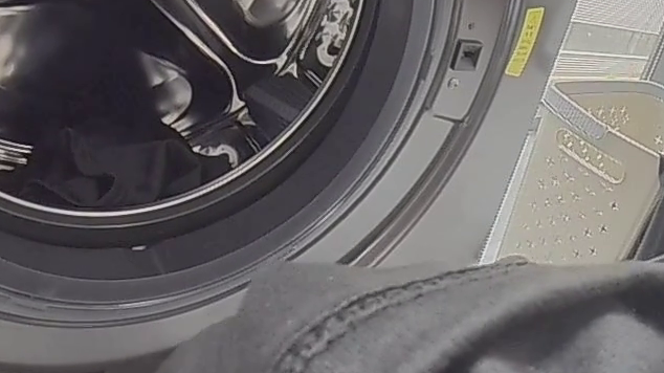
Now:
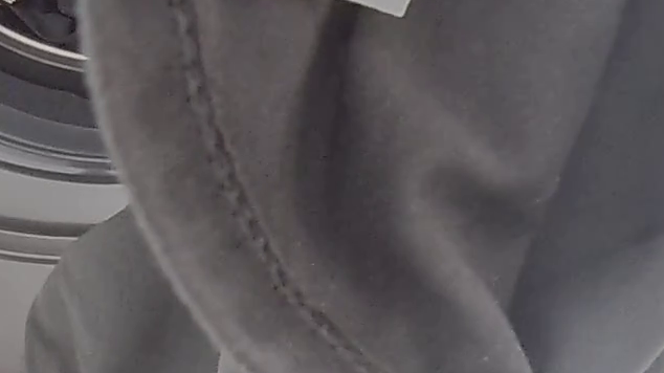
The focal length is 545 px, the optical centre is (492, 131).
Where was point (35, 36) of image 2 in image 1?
[69, 205]
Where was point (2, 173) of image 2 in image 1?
[81, 332]
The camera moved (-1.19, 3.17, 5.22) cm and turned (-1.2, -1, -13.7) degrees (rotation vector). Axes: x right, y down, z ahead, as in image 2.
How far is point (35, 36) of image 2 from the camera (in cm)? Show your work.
In image 1: (69, 205)
Lens distortion: too large to triangulate
Depth: about 25.7 cm
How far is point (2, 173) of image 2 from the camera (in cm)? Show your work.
In image 1: (81, 332)
Lens distortion: too large to triangulate
Depth: about 21.4 cm
